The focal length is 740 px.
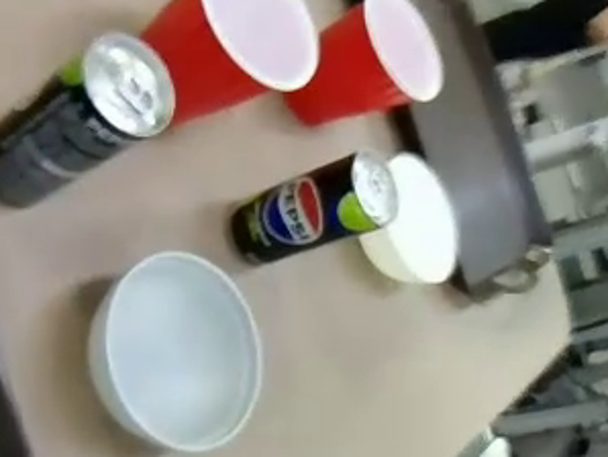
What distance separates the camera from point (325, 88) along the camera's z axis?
600mm

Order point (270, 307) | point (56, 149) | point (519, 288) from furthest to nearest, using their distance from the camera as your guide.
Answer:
point (519, 288) > point (270, 307) > point (56, 149)

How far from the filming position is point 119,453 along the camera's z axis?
424 mm

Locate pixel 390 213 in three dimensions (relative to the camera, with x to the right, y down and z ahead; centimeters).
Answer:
(5.6, -1.0, 47.8)

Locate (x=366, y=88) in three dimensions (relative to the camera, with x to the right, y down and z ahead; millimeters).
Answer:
(50, -111, 579)

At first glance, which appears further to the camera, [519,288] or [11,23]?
[519,288]

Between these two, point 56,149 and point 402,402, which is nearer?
point 56,149

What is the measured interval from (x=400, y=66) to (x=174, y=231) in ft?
0.721

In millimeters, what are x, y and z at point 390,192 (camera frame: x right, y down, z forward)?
(57, -24, 485)

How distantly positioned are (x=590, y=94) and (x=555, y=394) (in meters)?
1.003

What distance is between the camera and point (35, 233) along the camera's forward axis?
0.423 meters

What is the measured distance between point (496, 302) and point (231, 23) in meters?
0.515

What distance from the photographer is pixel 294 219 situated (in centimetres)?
48.7

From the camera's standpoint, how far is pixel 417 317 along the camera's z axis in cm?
70.0

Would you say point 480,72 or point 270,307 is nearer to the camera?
point 270,307

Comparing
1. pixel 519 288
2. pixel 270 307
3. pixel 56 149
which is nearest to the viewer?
pixel 56 149

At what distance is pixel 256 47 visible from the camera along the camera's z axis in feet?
1.456

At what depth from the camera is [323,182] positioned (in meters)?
0.475

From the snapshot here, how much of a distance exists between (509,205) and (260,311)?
0.454 metres

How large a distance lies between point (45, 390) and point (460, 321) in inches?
18.71

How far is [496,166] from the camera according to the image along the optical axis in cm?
88.7

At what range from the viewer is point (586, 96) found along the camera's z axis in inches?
90.37

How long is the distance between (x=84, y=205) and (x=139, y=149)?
0.067 meters
